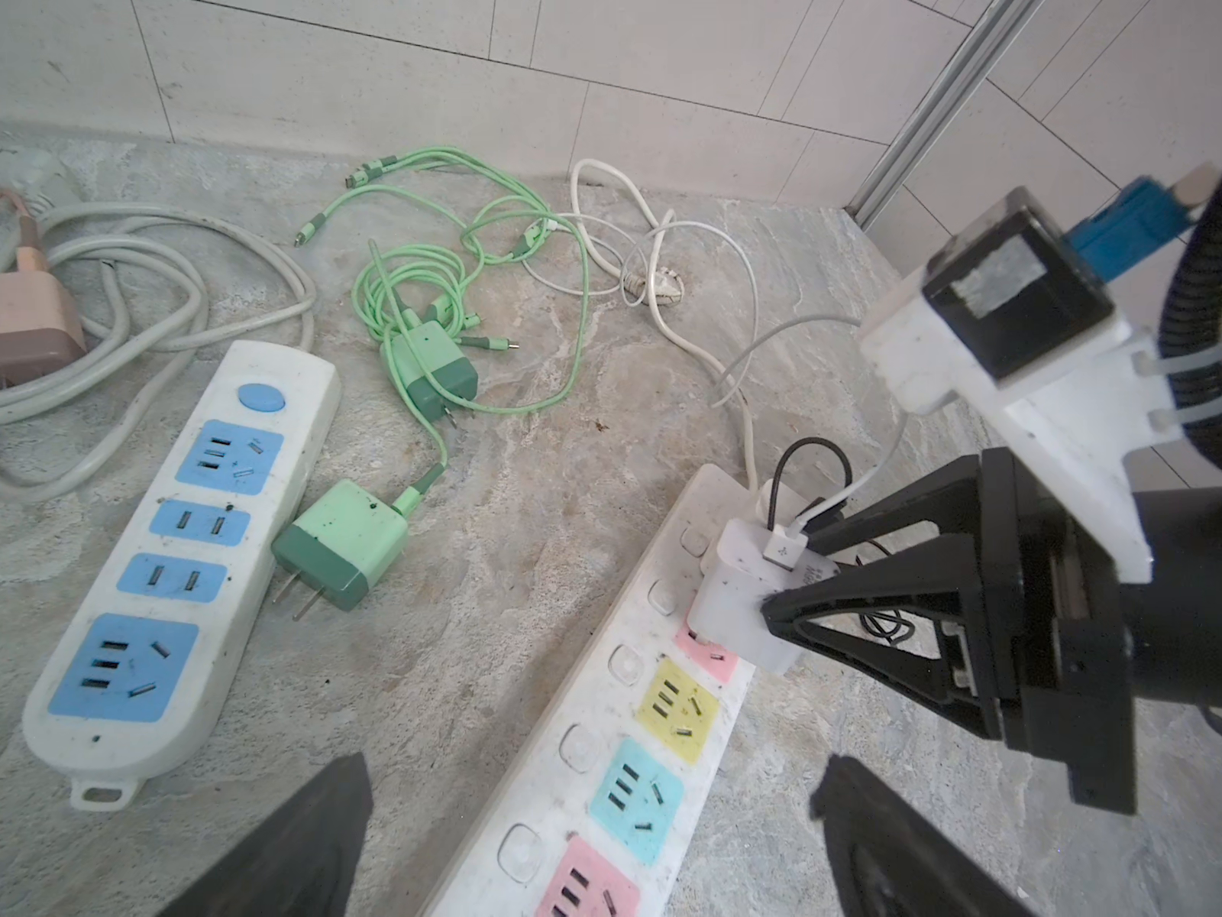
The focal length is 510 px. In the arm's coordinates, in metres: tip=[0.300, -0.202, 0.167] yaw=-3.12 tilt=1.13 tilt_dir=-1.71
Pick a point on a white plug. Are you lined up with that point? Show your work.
White plug: at (734, 596)
Where the gripper would land if lowered vertically: (491, 827)
Gap right in the picture ≈ 0.096 m
Gap up in the picture ≈ 0.084 m
Picture right, in the arm's axes = (cos(yaw), sin(yaw)) = (cos(-3.12), sin(-3.12)) = (-1.000, -0.022)
Picture up, in the arm's axes = (-sin(yaw), cos(yaw)) = (0.022, -1.000)
Move = gap right × picture right + gap up × picture up = 0.096 × (-1.000, -0.022) + 0.084 × (0.022, -1.000) = (-0.094, -0.086) m
Target = tip + move = (0.300, -0.202) + (-0.094, -0.086) = (0.206, -0.288) m
Length of the move = √((-0.094)² + (-0.086)²) = 0.127 m
Lined up (within 0.02 m)? 0.127 ≥ 0.02, so no
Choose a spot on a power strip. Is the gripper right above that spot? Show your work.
Power strip: at (647, 713)
Where the gripper would land if lowered vertically: (491, 827)
Gap right in the picture ≈ 0.065 m
Gap up in the picture ≈ 0.043 m
Picture right, in the arm's axes = (cos(yaw), sin(yaw)) = (cos(-3.12), sin(-3.12)) = (-1.000, -0.022)
Picture up, in the arm's axes = (-sin(yaw), cos(yaw)) = (0.022, -1.000)
Move = gap right × picture right + gap up × picture up = 0.065 × (-1.000, -0.022) + 0.043 × (0.022, -1.000) = (-0.064, -0.044) m
Target = tip + move = (0.300, -0.202) + (-0.064, -0.044) = (0.236, -0.246) m
Length of the move = √((-0.064)² + (-0.044)²) = 0.078 m
Lined up (within 0.02 m)? 0.078 ≥ 0.02, so no
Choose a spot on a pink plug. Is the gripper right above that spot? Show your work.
Pink plug: at (9, 334)
Where the gripper would land if lowered vertically: (491, 827)
Gap right in the picture ≈ -0.234 m
Gap up in the picture ≈ 0.169 m
Picture right, in the arm's axes = (cos(yaw), sin(yaw)) = (cos(-3.12), sin(-3.12)) = (-1.000, -0.022)
Picture up, in the arm's axes = (-sin(yaw), cos(yaw)) = (0.022, -1.000)
Move = gap right × picture right + gap up × picture up = -0.234 × (-1.000, -0.022) + 0.169 × (0.022, -1.000) = (0.238, -0.164) m
Target = tip + move = (0.300, -0.202) + (0.238, -0.164) = (0.538, -0.366) m
Length of the move = √(0.238² + (-0.164)²) = 0.289 m
Lined up (within 0.02 m)? 0.289 ≥ 0.02, so no
